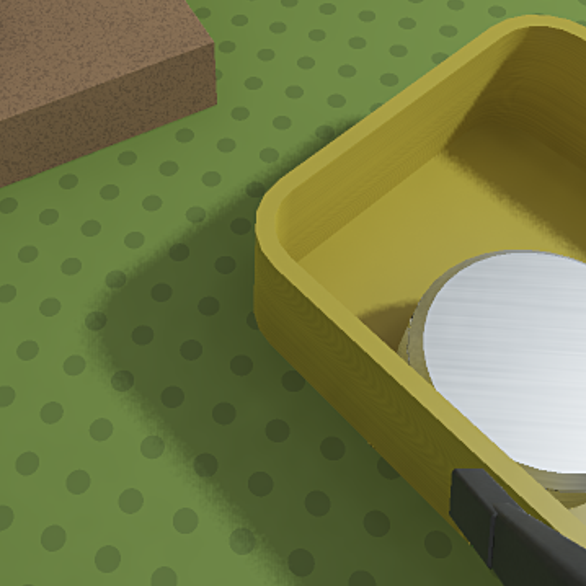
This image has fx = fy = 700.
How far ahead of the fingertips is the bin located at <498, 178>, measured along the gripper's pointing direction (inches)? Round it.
7in
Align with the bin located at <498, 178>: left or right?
right
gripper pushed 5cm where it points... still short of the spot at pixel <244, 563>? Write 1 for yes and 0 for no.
1
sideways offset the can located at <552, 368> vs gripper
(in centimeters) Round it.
11cm right
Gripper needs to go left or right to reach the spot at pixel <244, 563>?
right
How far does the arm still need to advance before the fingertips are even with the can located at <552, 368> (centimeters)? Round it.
8cm
